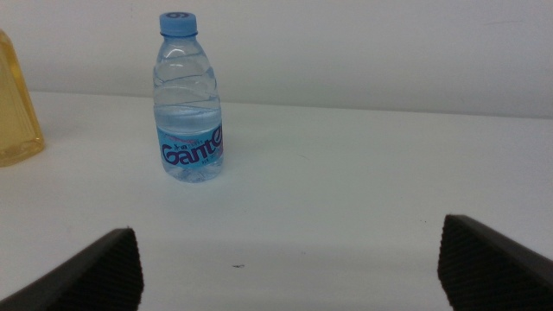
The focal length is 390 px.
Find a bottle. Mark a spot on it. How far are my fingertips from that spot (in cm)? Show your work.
Where the fingertips would meet: pixel (294, 262), depth: about 11.9 cm
Bottle: pixel (187, 104), depth: about 36.6 cm
Ahead = object depth - fingertip depth = 36.6 - 11.9 = 24.7 cm
Right of the fingertips: about -8.5 cm
Down from the fingertips: about -8.1 cm
Total distance = sqrt(ahead^2 + right^2 + down^2) = sqrt(24.7^2 + (-8.5)^2 + (-8.1)^2) = 27.3 cm
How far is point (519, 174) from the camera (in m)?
0.463
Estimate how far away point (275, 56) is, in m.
0.609
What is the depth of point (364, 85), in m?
0.635
